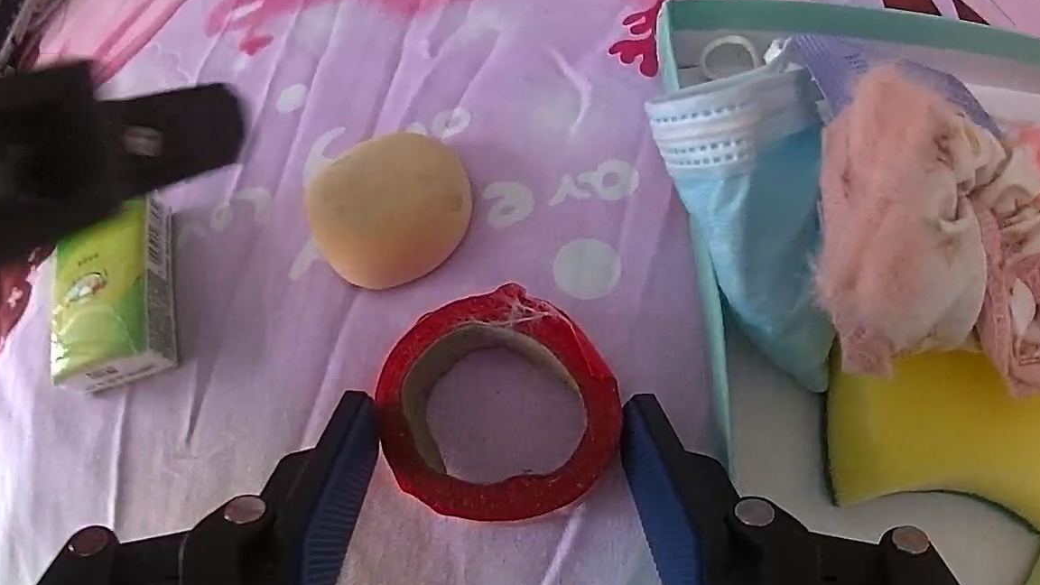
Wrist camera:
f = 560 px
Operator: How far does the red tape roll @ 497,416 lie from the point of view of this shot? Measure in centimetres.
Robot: roughly 13.8 centimetres
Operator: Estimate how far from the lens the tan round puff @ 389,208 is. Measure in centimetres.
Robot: roughly 15.5 centimetres
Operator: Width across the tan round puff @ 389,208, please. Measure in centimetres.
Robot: roughly 4.9 centimetres
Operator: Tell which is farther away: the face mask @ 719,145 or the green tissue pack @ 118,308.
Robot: the green tissue pack
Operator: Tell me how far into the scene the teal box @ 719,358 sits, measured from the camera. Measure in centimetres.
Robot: roughly 10.7 centimetres
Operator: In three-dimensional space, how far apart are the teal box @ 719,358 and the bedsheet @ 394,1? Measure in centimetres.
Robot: roughly 19.7 centimetres
